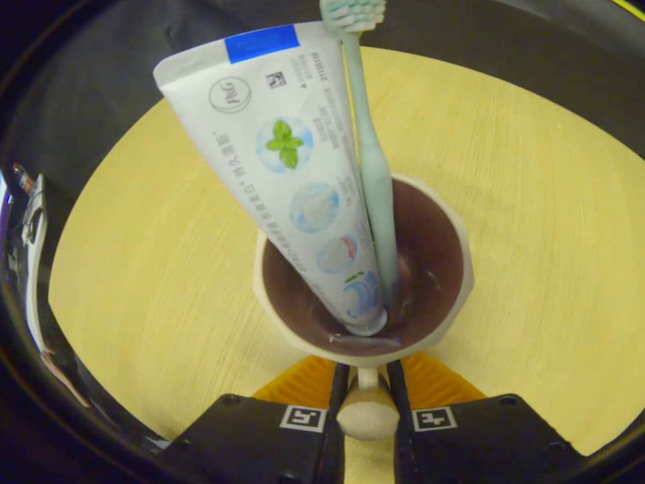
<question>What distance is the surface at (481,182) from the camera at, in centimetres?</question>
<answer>approx. 17.8 cm</answer>
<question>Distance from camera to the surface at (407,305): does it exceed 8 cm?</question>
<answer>yes</answer>
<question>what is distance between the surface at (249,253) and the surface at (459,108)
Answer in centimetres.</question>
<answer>approx. 26.7 cm</answer>
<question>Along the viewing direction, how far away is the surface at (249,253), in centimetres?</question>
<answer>approx. 19.0 cm</answer>
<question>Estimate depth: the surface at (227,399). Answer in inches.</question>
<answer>approx. 3.0 in</answer>
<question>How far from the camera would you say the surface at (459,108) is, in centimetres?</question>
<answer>approx. 21.2 cm</answer>
